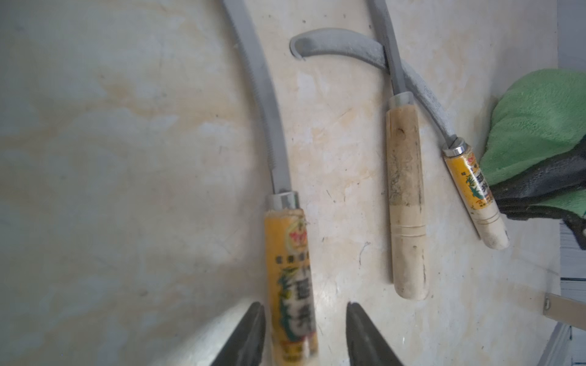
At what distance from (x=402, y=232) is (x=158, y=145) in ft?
0.47

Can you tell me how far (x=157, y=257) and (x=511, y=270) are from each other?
1.384 ft

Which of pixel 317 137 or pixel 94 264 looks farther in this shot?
pixel 317 137

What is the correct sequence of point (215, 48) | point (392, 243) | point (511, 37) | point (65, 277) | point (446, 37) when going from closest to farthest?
point (65, 277) < point (215, 48) < point (392, 243) < point (446, 37) < point (511, 37)

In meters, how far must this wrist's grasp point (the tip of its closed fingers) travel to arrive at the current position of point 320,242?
0.04

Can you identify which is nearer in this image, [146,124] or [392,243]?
[146,124]

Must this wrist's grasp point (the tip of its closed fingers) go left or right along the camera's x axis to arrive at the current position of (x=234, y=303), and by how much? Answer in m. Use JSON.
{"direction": "left", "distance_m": 0.031}

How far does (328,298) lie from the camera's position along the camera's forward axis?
0.12m

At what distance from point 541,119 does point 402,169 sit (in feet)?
0.59

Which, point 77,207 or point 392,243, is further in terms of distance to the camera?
point 392,243

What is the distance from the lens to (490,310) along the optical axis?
257 millimetres

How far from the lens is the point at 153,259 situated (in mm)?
81

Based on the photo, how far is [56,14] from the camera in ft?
0.22

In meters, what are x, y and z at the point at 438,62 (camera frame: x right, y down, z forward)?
(0.123, -0.109, 0.183)

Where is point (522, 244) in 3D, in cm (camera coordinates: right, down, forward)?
(34.2, 7.3, 31.3)

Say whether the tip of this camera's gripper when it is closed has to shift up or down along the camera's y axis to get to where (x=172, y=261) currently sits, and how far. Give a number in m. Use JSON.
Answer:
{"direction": "up", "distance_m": 0.024}

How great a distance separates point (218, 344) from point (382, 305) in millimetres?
113

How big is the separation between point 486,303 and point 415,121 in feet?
0.84

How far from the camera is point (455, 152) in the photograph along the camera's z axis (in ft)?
0.58

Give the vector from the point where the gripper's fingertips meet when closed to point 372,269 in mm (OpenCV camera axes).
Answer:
(50, -1, 47)

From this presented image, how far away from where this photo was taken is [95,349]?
2.85 inches

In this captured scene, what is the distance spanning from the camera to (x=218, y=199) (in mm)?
92

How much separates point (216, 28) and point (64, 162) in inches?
2.95

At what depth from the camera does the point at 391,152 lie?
0.454 feet

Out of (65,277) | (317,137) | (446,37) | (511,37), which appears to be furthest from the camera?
(511,37)

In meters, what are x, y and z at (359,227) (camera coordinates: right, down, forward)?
(0.040, 0.021, 0.136)

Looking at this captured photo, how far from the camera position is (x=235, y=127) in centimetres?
9.5
